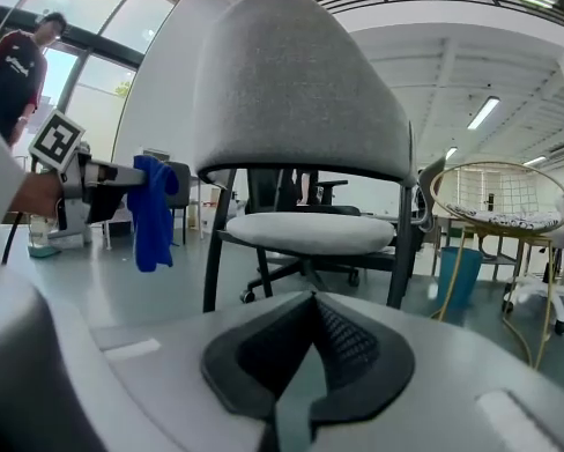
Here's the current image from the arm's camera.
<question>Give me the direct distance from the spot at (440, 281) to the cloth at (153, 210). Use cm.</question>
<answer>112.7 cm</answer>
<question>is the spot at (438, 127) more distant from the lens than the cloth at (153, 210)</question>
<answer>Yes</answer>
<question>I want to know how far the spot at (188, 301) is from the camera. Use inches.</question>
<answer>32.2 in</answer>
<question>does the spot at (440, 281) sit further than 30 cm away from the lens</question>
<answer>Yes</answer>
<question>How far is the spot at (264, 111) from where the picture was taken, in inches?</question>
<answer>7.0 in</answer>
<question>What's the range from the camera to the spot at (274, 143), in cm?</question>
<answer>18.6 cm</answer>
